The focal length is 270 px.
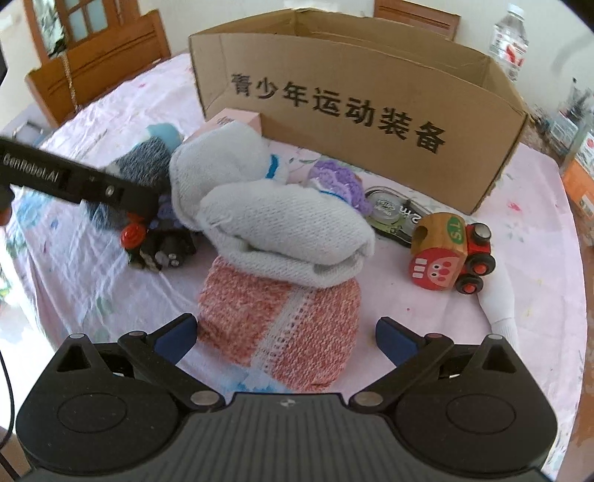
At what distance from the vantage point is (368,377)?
13.5cm

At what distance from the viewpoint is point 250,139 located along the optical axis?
0.163 m

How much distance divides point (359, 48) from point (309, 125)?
0.281ft

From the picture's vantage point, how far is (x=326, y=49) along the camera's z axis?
0.500 ft

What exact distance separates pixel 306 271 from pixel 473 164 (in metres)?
0.154

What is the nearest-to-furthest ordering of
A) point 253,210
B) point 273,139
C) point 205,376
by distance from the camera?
1. point 253,210
2. point 205,376
3. point 273,139

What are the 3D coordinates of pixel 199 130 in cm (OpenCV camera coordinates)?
(-7.7, -10.8, 21.6)

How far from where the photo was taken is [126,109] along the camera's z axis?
319mm

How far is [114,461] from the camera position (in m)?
0.031

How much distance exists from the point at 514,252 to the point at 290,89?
23.2 centimetres

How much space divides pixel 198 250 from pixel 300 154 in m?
0.126

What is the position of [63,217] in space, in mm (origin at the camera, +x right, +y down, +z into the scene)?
(-223, -37, 206)

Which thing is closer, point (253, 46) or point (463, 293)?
point (463, 293)

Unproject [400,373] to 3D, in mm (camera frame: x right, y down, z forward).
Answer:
(31, 33, 66)

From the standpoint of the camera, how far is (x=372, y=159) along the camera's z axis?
0.690 feet

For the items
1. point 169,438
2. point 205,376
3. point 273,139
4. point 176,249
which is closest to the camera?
point 169,438

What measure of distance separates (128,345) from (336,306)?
0.089 m

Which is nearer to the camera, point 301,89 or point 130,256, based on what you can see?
point 130,256

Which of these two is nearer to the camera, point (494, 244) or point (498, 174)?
point (498, 174)

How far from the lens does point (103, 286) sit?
0.167m

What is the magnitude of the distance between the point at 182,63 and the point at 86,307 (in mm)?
487

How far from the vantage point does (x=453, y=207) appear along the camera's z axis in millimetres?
200

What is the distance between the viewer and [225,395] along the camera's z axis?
132 mm
